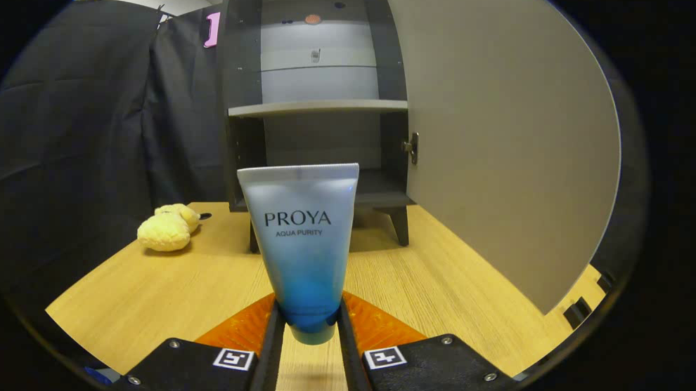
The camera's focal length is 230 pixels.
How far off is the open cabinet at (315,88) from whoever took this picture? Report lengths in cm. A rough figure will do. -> 58 centimeters, roughly.
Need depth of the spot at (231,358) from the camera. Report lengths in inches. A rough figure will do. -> About 2 inches from the camera.
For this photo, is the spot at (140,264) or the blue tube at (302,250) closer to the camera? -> The blue tube at (302,250) is closer.
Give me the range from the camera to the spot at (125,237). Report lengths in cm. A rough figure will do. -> Maybe 59 centimeters.
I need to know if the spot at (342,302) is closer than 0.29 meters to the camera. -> Yep
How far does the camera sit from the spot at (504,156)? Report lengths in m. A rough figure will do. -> Looks like 0.18 meters.
